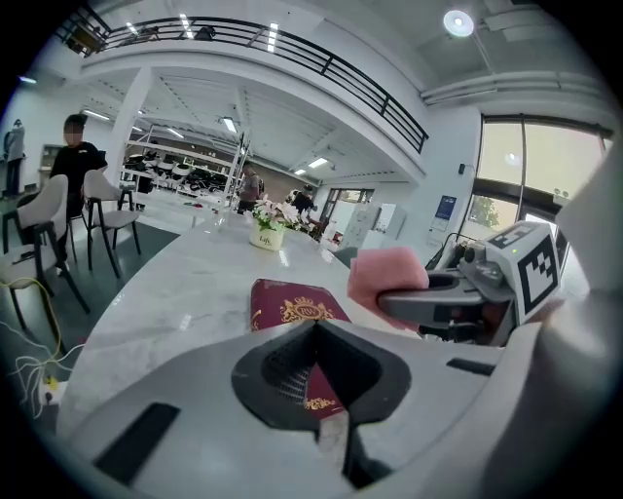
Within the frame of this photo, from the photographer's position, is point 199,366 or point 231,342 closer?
point 199,366

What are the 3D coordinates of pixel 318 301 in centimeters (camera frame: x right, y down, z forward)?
(1.3, 10.2, 26.8)

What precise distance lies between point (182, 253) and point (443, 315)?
0.483 metres

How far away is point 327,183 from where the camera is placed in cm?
527.1

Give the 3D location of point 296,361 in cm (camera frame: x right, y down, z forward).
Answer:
(-0.9, 6.8, 7.5)

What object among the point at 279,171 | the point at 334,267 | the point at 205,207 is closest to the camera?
the point at 334,267

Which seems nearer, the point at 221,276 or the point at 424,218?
the point at 221,276

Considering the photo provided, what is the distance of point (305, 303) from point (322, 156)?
4640mm

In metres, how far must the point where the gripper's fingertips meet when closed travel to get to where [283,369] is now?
0.052

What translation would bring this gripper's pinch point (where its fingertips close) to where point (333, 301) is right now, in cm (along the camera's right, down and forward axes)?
(3.5, 5.5, 17.3)

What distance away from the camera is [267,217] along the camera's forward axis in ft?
1.603

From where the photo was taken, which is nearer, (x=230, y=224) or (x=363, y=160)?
(x=230, y=224)

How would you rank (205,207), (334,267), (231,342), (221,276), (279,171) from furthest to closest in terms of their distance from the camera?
(279,171), (205,207), (334,267), (221,276), (231,342)

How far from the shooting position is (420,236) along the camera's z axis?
2527 millimetres

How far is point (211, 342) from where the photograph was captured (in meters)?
0.152

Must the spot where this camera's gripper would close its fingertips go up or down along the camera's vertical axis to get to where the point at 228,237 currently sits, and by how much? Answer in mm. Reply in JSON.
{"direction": "up", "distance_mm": 91}

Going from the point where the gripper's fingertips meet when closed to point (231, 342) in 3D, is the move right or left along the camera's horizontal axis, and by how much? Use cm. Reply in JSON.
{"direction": "left", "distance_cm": 5.1}

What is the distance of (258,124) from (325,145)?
1846 millimetres

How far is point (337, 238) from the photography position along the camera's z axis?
4682 mm

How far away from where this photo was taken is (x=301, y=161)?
15.331 feet

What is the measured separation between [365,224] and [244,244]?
3.338m

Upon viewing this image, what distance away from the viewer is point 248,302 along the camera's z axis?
25.5 centimetres

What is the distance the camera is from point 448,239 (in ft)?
6.559

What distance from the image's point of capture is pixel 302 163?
4741 millimetres

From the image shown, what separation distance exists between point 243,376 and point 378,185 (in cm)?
463.6

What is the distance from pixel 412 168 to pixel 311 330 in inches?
143.03

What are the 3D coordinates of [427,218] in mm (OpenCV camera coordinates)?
(2278, -565, 2434)
